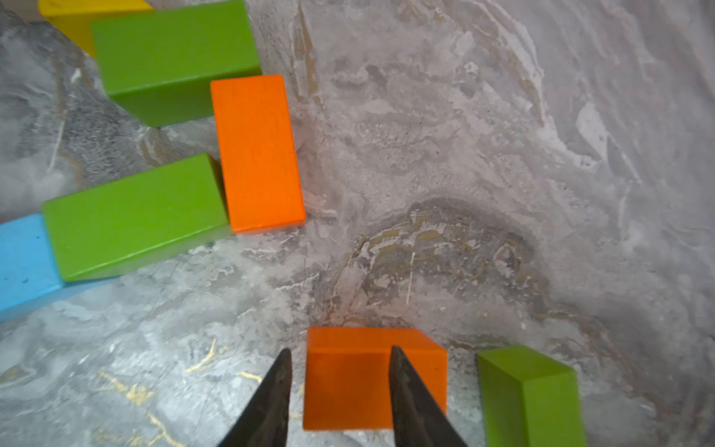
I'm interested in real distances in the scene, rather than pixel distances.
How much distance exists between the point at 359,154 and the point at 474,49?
9.8 centimetres

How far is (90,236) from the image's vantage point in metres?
0.092

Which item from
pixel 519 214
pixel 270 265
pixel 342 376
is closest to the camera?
pixel 342 376

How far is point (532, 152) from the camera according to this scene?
0.506ft

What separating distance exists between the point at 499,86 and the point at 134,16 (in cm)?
19.0

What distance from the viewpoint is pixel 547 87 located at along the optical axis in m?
0.159

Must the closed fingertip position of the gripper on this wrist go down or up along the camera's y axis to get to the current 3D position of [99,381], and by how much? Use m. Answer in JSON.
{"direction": "down", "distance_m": 0.018}

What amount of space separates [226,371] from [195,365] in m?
0.015

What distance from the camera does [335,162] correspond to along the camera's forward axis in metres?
0.137

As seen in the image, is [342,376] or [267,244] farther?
[267,244]

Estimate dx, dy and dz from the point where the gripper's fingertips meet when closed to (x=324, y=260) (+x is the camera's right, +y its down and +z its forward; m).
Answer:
(-0.011, -0.031, 0.037)

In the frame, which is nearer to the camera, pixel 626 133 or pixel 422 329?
pixel 422 329

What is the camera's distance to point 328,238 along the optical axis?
133 mm

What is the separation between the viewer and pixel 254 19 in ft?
0.451

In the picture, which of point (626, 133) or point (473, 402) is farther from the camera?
point (626, 133)

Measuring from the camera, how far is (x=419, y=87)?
0.484ft

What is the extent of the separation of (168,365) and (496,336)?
0.561 feet

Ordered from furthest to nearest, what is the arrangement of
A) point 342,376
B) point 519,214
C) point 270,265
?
point 519,214, point 270,265, point 342,376

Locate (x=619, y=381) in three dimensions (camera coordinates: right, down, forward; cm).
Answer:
(16.6, 9.0, 15.0)

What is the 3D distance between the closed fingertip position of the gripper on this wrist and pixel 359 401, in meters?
0.023

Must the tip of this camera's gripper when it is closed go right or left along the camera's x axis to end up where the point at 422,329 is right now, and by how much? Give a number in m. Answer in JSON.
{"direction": "right", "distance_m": 0.042}

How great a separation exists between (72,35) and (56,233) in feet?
0.266

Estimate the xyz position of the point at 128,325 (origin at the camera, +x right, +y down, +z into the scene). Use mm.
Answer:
(-101, 46, 118)

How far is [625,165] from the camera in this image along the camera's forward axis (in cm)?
16.3

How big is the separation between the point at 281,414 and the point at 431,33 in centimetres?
19.3

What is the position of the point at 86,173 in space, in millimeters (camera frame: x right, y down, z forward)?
(-124, -21, 120)

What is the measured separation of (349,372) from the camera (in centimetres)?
10.4
